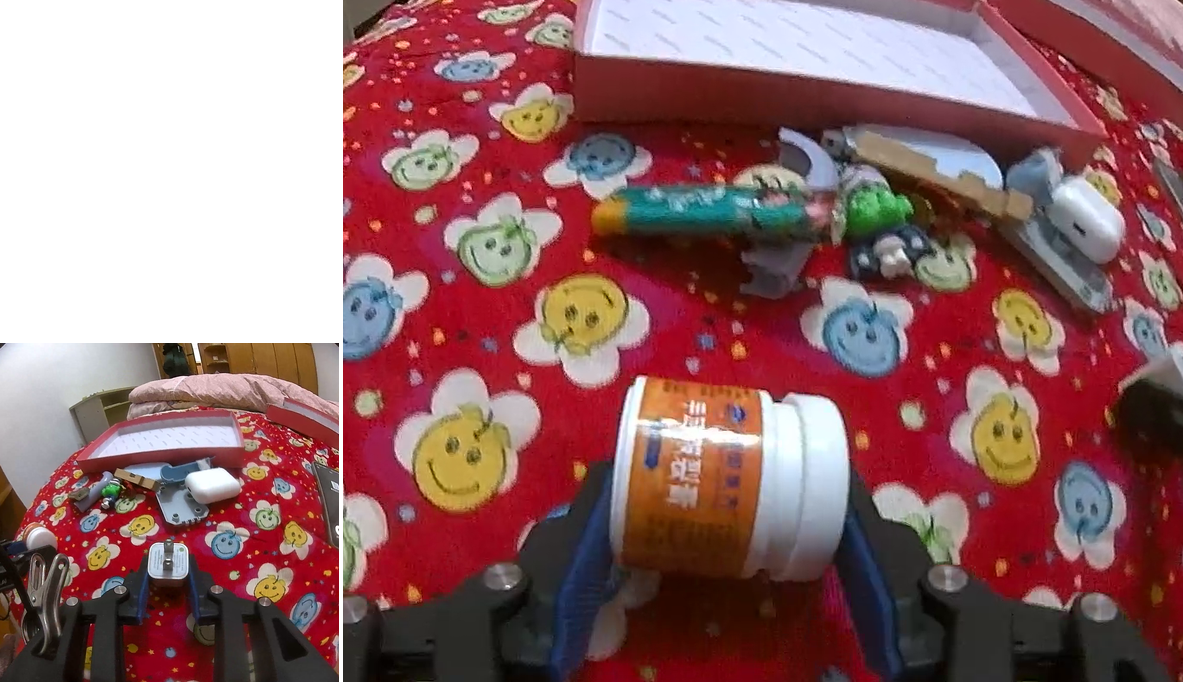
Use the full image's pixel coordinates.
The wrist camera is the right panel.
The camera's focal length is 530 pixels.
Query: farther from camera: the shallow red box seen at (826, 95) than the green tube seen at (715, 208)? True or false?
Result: true
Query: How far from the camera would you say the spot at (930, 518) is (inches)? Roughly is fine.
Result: approx. 5in
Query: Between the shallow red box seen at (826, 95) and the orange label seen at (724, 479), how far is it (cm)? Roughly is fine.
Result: approx. 17cm
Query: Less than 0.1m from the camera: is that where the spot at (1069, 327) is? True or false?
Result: false
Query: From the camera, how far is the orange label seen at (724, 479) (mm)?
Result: approx. 89mm
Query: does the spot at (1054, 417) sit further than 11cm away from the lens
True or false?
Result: true
